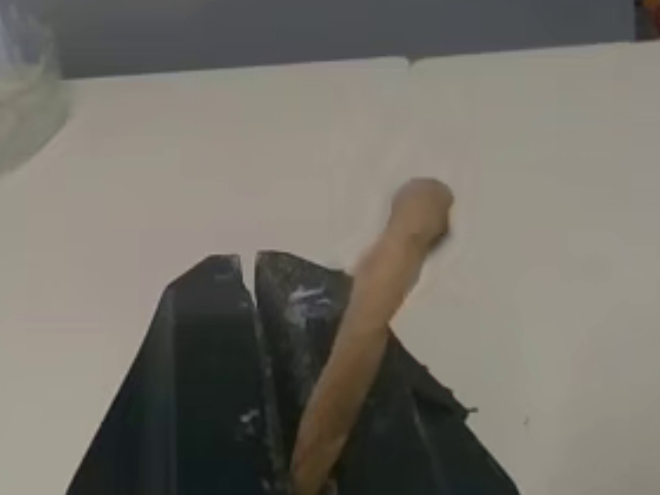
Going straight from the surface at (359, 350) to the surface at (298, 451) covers 1 cm.
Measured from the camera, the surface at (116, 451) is 7 cm away.
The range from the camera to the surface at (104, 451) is 7 cm.
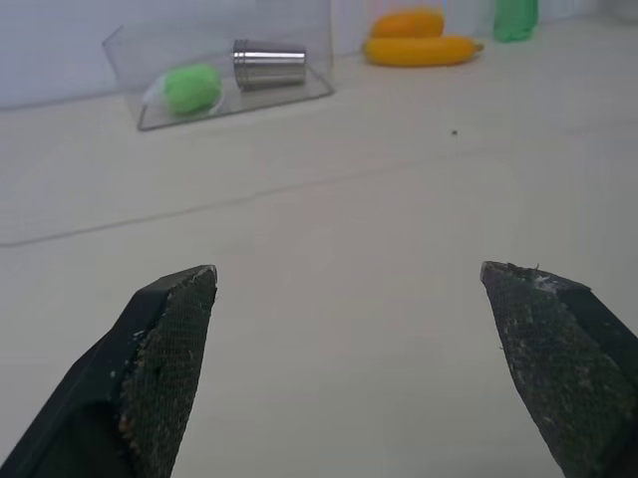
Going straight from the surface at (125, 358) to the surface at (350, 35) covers 68 cm.
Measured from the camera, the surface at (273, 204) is 30 cm away.
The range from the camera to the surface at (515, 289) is 9 cm.
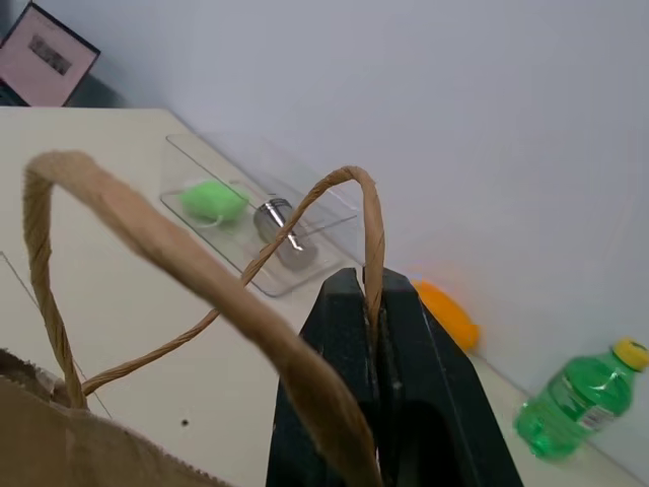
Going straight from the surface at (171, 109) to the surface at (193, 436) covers 71 cm.
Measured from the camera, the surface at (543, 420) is 46 cm away.
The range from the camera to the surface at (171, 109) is 84 cm.
